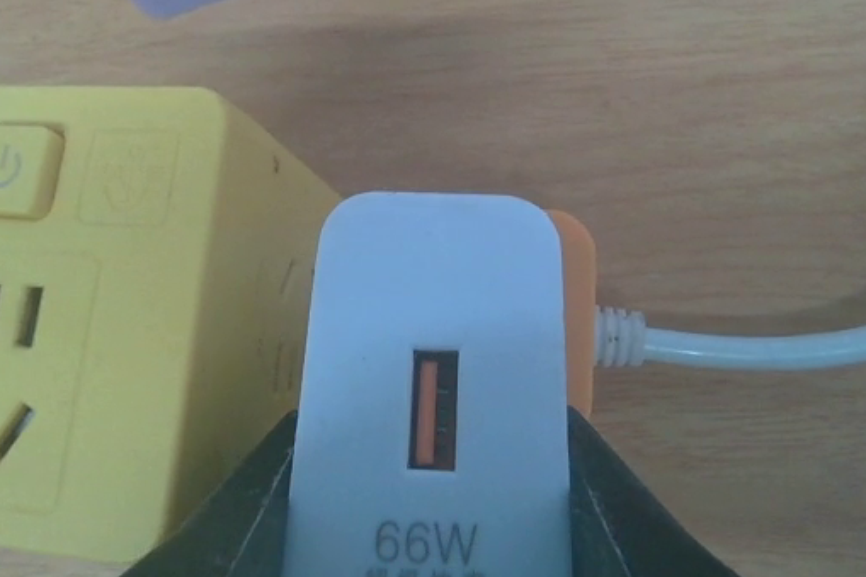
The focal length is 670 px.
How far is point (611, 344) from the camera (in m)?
0.14
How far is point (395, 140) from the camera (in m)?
0.18
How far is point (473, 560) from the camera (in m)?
0.07
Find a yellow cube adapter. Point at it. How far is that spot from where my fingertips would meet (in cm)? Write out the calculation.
Where the fingertips would meet: pixel (429, 446), depth ≈ 9.5 cm
Yellow cube adapter: pixel (99, 249), depth ≈ 8.4 cm
Forward = object depth − fingertip depth = 8.4 − 9.5 = -1.1 cm
Right of the fingertips ≈ -4.2 cm
Down from the fingertips ≈ -2.9 cm
Total distance = √(forward² + right² + down²) = √((-1.1)² + (-4.2)² + (-2.9)²) = 5.2 cm
